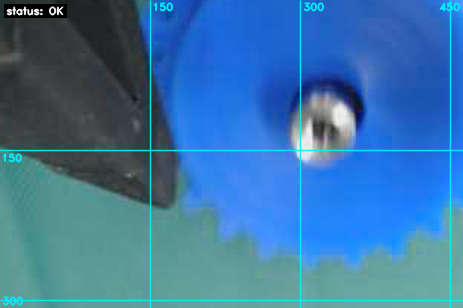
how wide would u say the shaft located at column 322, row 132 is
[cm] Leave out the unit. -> 1.2
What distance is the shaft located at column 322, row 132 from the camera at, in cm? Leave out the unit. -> 17.5
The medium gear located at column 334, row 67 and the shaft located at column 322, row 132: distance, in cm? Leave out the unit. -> 1.2
